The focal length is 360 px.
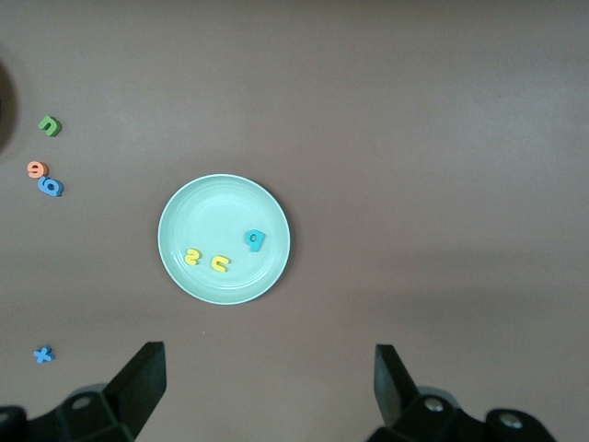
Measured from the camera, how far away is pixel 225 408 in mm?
594

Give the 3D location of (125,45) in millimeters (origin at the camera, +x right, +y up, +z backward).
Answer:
(-253, 262, -522)

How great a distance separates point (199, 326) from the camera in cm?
57.6

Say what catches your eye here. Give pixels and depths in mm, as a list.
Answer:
- pale green plate (213,205): 543 mm

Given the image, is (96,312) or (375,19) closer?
(375,19)

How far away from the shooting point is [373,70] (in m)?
0.52

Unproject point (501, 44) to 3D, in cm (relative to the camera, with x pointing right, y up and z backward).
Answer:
(29.5, 25.6, -50.9)

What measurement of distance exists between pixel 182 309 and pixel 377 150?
396 millimetres

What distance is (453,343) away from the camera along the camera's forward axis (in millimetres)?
568

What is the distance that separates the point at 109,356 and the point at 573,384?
0.76 meters

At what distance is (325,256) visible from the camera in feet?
1.82

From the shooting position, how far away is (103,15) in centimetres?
51.7

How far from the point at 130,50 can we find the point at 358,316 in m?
0.53

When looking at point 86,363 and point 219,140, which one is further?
point 86,363

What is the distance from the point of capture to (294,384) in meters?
0.58

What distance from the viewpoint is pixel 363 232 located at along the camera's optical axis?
0.55 m

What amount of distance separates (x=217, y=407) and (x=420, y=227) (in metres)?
0.45
